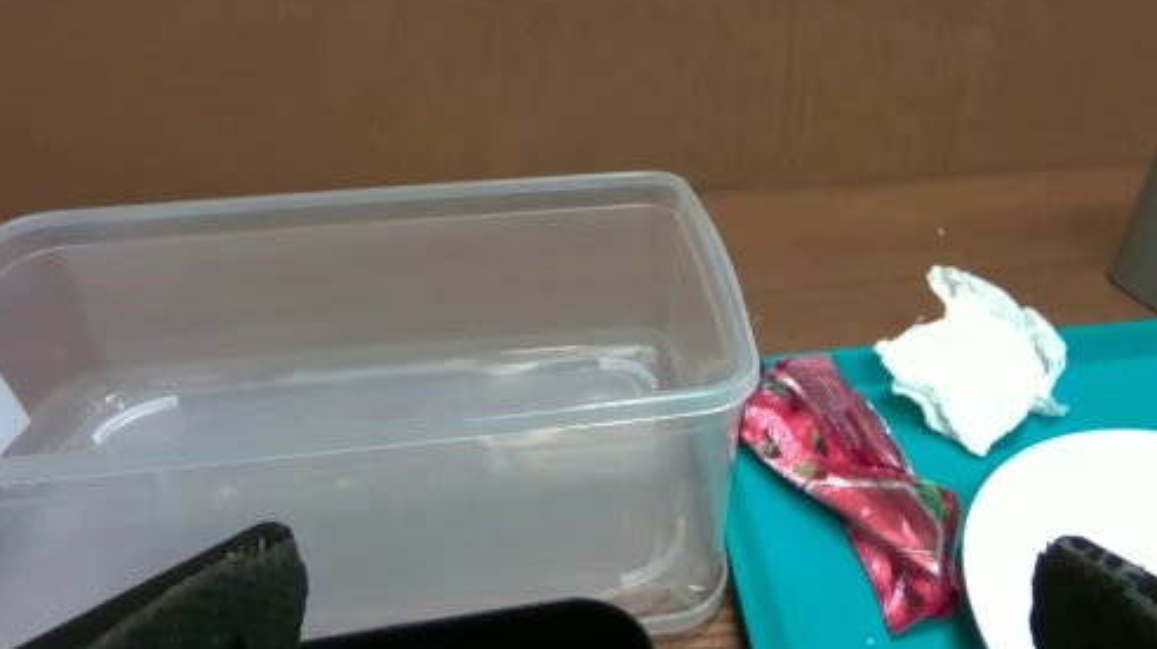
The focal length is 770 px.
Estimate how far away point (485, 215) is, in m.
0.371
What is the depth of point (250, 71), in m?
0.538
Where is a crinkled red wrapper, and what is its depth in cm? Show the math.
Position in the image: (814, 426)
Edge pixels: (771, 366), (955, 604)
Span in the image = sqrt((955 - 771)^2 + (604 - 366)^2) = 301 px
True span: about 12.5 cm
Distance = focal length * true span / span in the image = 770 * 12.5 / 301 = 32.0 cm
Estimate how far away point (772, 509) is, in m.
0.319
